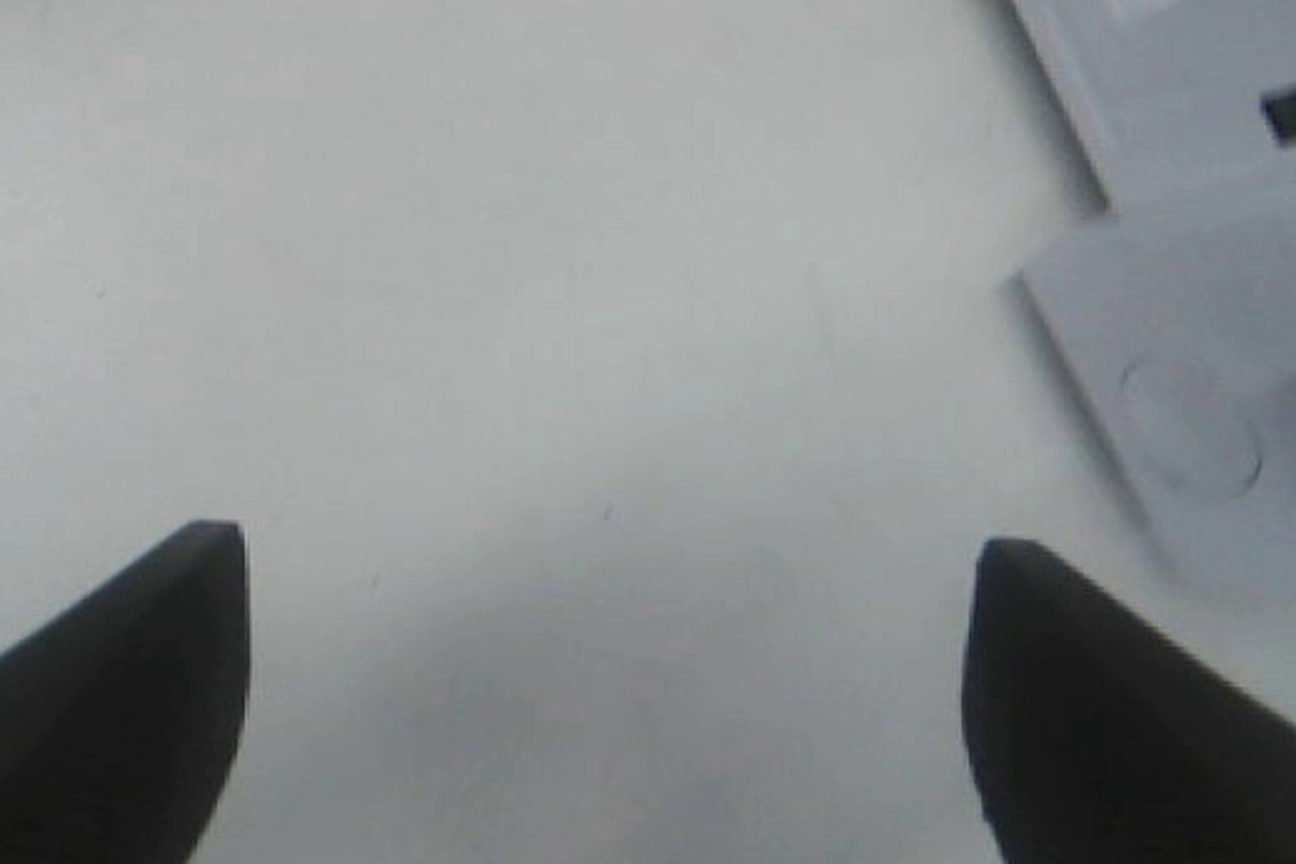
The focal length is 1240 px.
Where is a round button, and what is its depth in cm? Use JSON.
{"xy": [1204, 450], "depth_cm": 28.5}
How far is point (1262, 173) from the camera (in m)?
0.24
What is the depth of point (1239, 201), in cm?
24.7
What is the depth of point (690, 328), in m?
0.29
